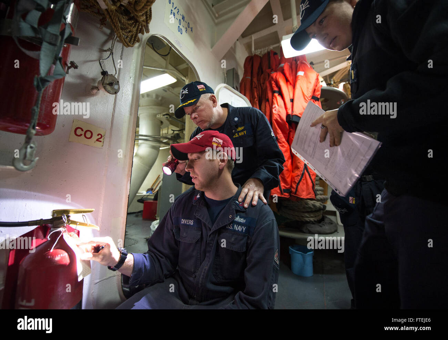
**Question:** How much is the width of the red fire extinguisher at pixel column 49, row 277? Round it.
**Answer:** Approximately 18cm.

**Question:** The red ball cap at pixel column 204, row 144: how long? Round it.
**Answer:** Approximately 27cm.

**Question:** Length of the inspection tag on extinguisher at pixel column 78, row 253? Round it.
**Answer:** Approximately 15cm.

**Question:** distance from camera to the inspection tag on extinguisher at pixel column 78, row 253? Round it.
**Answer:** Approximately 68cm.

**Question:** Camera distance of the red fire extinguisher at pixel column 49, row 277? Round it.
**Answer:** Approximately 60cm.

